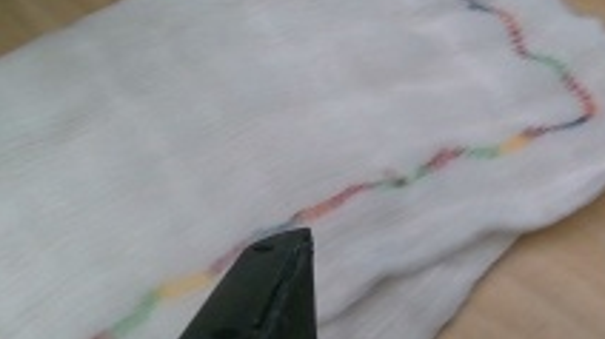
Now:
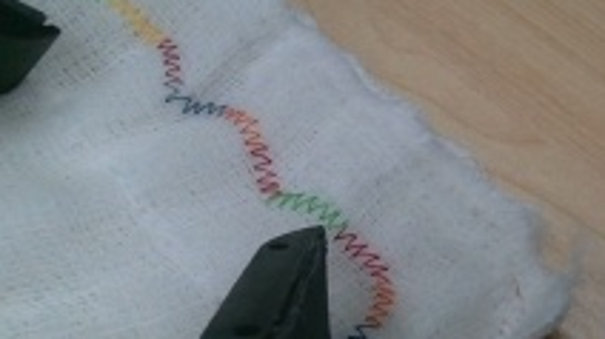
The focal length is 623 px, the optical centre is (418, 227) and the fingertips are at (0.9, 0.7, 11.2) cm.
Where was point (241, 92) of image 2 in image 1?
[502, 1]
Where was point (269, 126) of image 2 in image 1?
[520, 21]
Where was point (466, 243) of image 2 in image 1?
out of view
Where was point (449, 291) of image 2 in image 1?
out of view
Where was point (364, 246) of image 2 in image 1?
[578, 84]
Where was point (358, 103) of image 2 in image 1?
[568, 16]
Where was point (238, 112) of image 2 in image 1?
[501, 11]
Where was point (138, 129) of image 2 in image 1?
[447, 11]
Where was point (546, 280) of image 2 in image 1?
out of view
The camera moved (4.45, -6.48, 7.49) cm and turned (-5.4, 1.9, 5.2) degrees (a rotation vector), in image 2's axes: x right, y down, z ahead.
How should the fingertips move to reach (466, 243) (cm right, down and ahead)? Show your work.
Same point in image 1: out of view, so can't triangulate
Estimated depth: about 10.0 cm
Right of the camera = (x - centre x) * depth / focal length = (466 - 418) * 10.0 / 623 = 0.8 cm
Down from the camera = (y - centre y) * depth / focal length = (243 - 227) * 10.0 / 623 = 0.3 cm
From the fingertips = (right, down, depth) - fingertips = (0.8, 0.3, 10.0) - (0.9, 0.7, 11.2) = (-0.1, -0.4, -1.2) cm
Is that point where the fingertips would close? yes
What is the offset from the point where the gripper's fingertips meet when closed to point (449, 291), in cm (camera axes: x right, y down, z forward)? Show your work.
Same point in image 1: out of view, so can't triangulate
Estimated depth: about 9.6 cm
Right of the camera = (x - centre x) * depth / focal length = (449 - 418) * 9.6 / 623 = 0.5 cm
Down from the camera = (y - centre y) * depth / focal length = (291 - 227) * 9.6 / 623 = 1.0 cm
From the fingertips = (right, down, depth) - fingertips = (0.5, 1.0, 9.6) - (0.9, 0.7, 11.2) = (-0.4, 0.3, -1.6) cm
Is that point where the fingertips would close? yes
